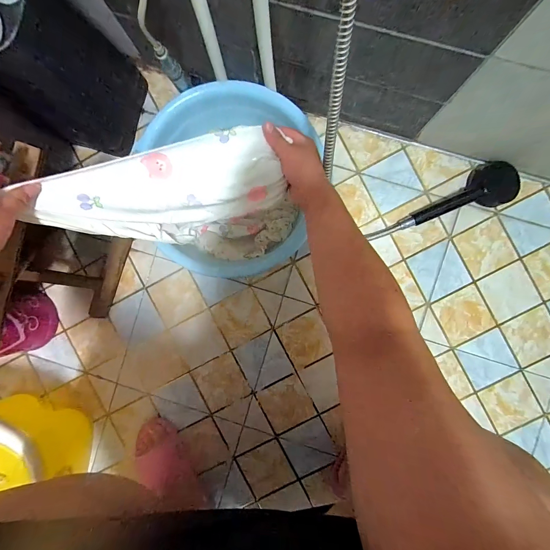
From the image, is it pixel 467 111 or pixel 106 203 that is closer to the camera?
pixel 106 203

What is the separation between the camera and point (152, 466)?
630 mm

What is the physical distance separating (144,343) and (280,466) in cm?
41.0

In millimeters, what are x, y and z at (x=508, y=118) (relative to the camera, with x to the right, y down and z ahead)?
(385, -257, 470)

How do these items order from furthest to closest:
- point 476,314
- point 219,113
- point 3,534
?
1. point 476,314
2. point 219,113
3. point 3,534

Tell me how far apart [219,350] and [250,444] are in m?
0.222

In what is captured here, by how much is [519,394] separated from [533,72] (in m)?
0.597

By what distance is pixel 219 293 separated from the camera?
0.633 meters

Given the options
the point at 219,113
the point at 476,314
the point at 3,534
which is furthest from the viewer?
the point at 476,314

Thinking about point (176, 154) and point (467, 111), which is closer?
point (176, 154)

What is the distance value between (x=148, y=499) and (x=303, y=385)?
333mm

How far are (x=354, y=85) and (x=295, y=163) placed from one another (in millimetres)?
227

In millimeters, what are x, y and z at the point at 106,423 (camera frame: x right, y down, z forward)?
(-379, 334, 644)

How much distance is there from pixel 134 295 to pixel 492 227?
789mm

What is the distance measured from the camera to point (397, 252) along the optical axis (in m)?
0.610

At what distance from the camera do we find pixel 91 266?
2.140 feet

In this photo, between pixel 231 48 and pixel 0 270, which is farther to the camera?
pixel 231 48

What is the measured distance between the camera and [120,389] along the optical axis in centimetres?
64.9

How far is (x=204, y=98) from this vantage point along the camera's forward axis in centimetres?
50.3

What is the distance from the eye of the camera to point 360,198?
2.017 ft

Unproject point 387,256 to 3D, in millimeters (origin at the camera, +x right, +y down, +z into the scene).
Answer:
(242, -40, 614)

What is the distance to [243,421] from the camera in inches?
25.13

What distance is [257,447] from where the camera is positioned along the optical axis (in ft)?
2.102
